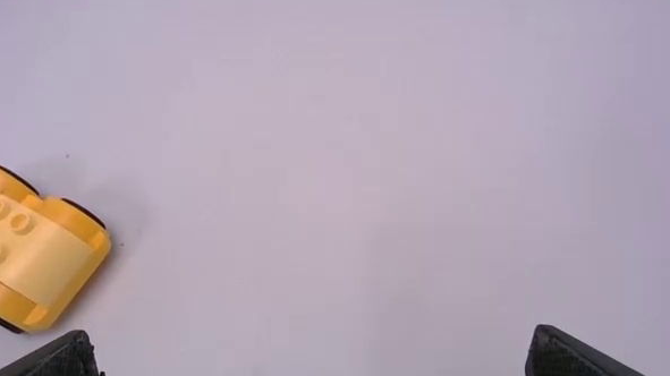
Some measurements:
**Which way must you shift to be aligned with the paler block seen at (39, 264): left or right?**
Left

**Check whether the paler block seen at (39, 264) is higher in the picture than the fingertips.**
Yes

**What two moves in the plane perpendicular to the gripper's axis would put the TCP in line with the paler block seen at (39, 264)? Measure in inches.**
Left 4.6 inches, down 1.5 inches

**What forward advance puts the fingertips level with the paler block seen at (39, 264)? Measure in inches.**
3.4 inches

